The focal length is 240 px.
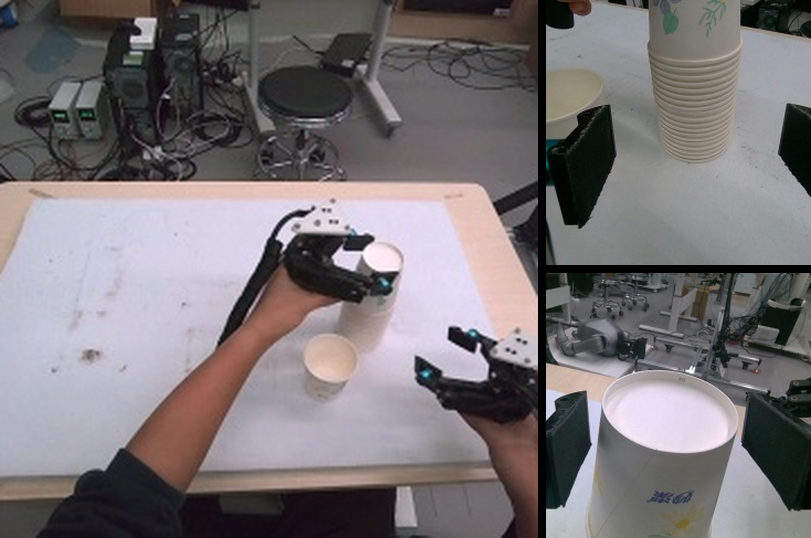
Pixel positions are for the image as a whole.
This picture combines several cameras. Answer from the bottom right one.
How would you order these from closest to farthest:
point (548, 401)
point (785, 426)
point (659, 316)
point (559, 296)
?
point (785, 426) < point (548, 401) < point (559, 296) < point (659, 316)

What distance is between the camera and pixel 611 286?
336.5 cm

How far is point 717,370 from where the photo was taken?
172.7 cm

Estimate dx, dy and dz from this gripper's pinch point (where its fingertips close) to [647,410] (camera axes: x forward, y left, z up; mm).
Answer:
(-15, 7, 5)

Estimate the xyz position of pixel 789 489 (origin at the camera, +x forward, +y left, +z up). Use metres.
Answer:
(0.082, -0.035, -0.027)

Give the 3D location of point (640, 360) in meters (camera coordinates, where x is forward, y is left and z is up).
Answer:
(1.836, 0.298, 0.347)

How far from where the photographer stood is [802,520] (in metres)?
0.277

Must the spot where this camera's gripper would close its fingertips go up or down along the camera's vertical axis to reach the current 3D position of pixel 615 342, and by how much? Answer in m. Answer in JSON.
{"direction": "up", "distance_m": 0.485}

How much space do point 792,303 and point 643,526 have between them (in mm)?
2854

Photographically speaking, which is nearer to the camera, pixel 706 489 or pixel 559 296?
pixel 706 489

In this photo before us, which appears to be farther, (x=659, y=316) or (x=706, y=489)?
(x=659, y=316)

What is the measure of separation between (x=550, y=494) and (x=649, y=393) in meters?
0.057

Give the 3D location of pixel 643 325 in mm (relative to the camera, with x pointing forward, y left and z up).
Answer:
(2662, 395, 900)

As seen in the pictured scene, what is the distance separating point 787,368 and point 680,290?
4.012ft

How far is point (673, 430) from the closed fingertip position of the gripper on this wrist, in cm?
2.3

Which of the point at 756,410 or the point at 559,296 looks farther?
the point at 559,296

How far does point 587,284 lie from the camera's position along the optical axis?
3.115 m

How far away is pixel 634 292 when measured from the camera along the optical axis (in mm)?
3478

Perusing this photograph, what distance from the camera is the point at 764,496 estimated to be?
0.293 meters

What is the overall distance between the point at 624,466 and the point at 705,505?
0.106 ft

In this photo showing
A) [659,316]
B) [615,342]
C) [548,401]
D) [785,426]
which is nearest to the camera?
[785,426]

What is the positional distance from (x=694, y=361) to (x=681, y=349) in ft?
1.252

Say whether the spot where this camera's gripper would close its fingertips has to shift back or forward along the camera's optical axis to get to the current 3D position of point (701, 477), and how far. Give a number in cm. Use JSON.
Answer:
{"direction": "back", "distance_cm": 2.7}

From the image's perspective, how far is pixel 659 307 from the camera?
134.09 inches

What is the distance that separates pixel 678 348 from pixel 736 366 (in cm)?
55.5

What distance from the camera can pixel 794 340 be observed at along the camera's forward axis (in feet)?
9.335

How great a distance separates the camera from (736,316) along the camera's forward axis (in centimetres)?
289.9
